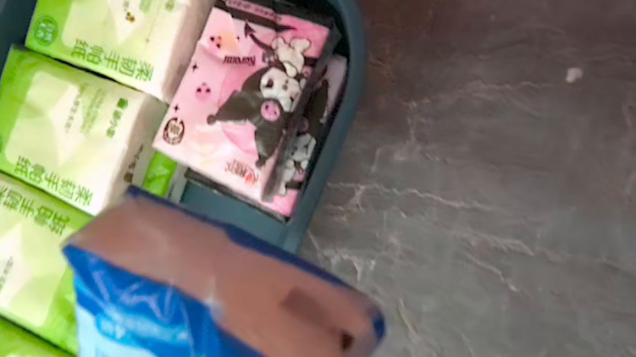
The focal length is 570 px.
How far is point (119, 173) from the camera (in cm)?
23.8
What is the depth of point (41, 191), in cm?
24.8
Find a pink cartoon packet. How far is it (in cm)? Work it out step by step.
Position in the image: (265, 45)
Edge pixels: (205, 177), (283, 4)
Apparent size = sqrt((283 - 205)**2 + (177 - 4)**2) = 190 px
Physical size ~ 7.2 cm
Distance = focal length * physical size / apparent size = 570 * 7.2 / 190 = 21.6 cm
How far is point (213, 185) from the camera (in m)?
0.242
